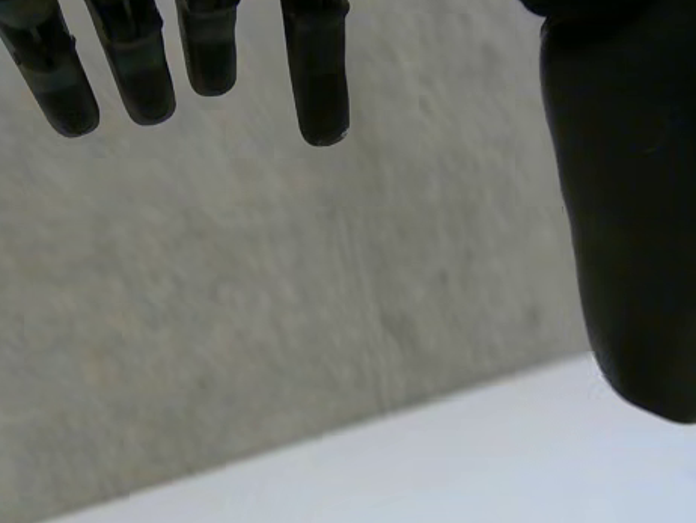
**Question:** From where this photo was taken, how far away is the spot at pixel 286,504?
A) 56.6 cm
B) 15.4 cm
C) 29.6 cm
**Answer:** A

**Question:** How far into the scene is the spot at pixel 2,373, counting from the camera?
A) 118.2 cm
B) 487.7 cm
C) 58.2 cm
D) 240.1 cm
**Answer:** C

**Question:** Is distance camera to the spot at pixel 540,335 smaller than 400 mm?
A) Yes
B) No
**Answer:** B

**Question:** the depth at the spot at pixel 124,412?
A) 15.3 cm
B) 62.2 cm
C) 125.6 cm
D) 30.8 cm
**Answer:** B

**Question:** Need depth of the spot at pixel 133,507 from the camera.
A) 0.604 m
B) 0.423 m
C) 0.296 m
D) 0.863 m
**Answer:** A

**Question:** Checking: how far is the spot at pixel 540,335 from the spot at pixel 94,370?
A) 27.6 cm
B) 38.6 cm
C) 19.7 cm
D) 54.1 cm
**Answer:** D

